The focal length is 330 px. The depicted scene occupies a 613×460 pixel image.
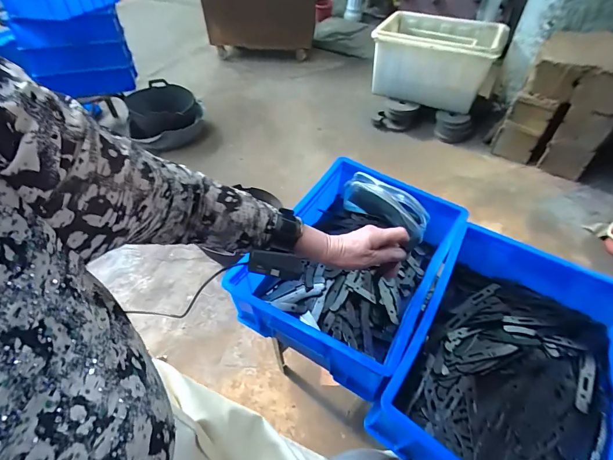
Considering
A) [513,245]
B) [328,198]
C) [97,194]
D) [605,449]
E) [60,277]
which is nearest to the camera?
[60,277]

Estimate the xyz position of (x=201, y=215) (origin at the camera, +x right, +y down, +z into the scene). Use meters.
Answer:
(-0.126, -0.017, 0.395)

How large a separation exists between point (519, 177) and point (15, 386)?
84.20 inches

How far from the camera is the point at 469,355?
1.735ft

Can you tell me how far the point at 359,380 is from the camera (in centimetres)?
52.2

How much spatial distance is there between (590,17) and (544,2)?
24.7 cm

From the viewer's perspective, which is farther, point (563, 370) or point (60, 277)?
point (563, 370)

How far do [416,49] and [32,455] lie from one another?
7.510 ft

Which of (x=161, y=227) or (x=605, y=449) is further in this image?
(x=605, y=449)

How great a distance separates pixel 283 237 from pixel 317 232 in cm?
5.8

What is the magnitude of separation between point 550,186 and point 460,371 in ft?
5.383

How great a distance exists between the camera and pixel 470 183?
1778 millimetres

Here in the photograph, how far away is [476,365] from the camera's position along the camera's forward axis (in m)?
0.518

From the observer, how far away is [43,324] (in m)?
0.169

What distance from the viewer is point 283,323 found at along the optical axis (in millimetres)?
506

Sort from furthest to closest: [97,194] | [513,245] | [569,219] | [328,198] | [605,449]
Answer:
1. [569,219]
2. [328,198]
3. [513,245]
4. [605,449]
5. [97,194]

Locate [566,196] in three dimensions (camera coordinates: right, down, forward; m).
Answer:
(1.322, -0.170, 1.672)

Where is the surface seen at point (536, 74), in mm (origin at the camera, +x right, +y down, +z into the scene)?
(1196, -810, 1711)

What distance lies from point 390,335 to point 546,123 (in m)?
1.779

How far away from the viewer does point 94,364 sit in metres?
0.185

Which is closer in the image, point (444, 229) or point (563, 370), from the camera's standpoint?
point (563, 370)

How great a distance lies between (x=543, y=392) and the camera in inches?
19.22

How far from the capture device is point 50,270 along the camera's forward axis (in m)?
0.175
